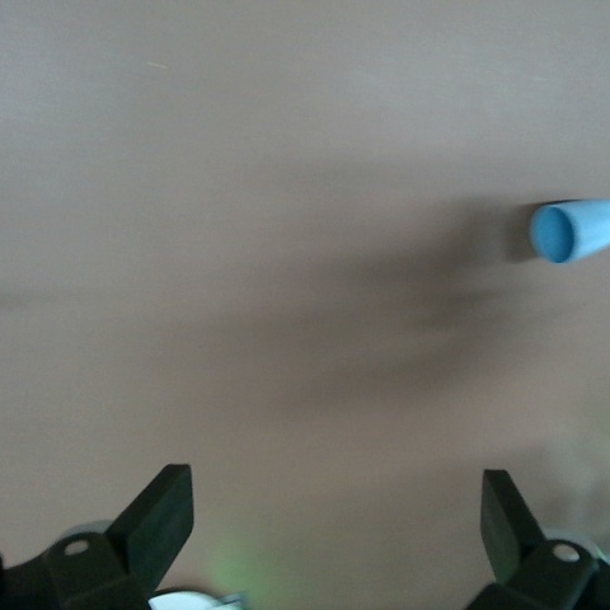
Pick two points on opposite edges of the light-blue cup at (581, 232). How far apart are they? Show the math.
Actual size: about 7.0 cm
Endpoints: (576, 201), (585, 255)
Apparent size = sqrt((585 - 576)^2 + (255 - 201)^2) = 55 px
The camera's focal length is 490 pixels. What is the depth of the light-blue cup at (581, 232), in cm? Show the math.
Distance = focal length * actual size / apparent size = 490 * 7.0 / 55 = 62.4 cm
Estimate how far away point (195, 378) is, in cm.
56.4
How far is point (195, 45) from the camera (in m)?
0.458
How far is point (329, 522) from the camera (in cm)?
70.8
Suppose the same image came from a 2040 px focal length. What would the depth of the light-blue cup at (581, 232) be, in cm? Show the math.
Distance = focal length * actual size / apparent size = 2040 * 7.0 / 55 = 259.6 cm
